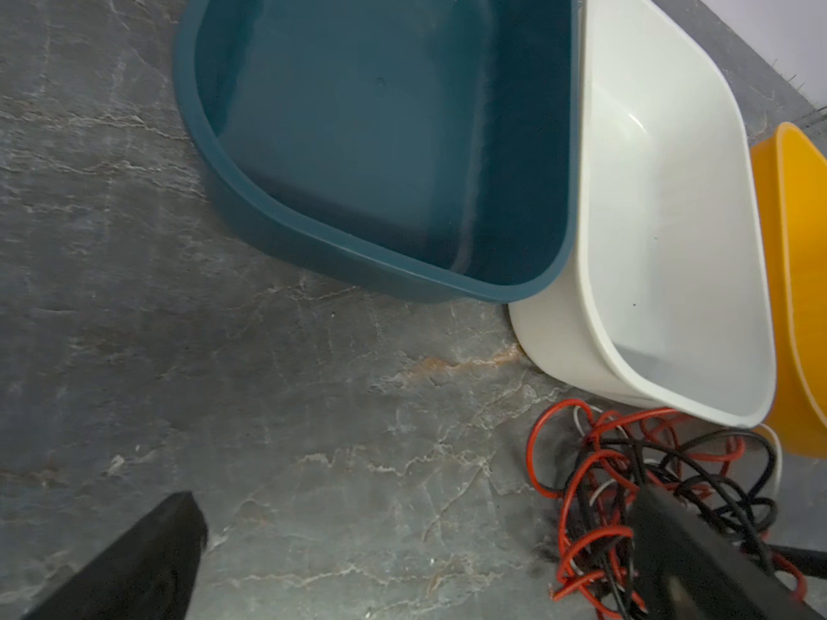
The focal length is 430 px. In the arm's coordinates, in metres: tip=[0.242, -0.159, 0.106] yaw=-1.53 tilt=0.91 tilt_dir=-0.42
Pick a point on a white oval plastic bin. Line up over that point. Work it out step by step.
White oval plastic bin: at (648, 325)
Going straight down, the gripper lands at: (282, 477)
Error right in the image ≈ 0.248 m
Error up in the image ≈ 0.081 m
Image right, in the arm's axes = (cos(yaw), sin(yaw)) = (cos(-1.53), sin(-1.53)) = (0.041, -0.999)
Image up, in the arm's axes = (-sin(yaw), cos(yaw)) = (0.999, 0.041)
Move = error right × image right + error up × image up = 0.248 × (0.041, -0.999) + 0.081 × (0.999, 0.041) = (0.091, -0.244) m
Target = tip + move = (0.242, -0.159) + (0.091, -0.244) = (0.333, -0.403) m
Distance to move = √(0.091² + (-0.244)²) = 0.260 m
Lined up to begin with (within 0.02 m)? 0.260 ≥ 0.02, so no
